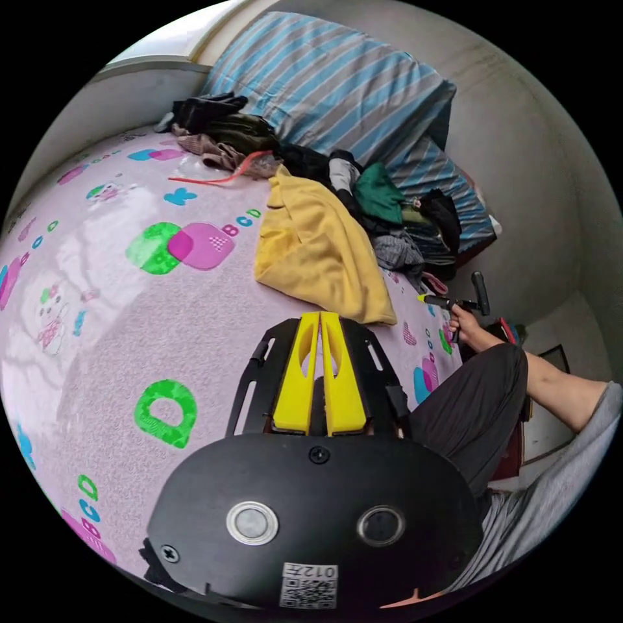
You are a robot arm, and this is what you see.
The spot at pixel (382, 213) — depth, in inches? ~26.1 in
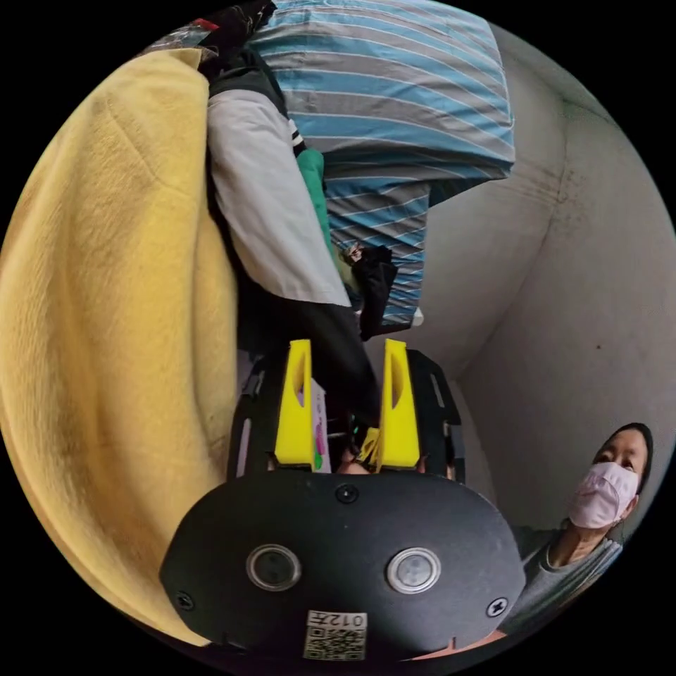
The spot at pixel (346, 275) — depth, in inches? ~24.8 in
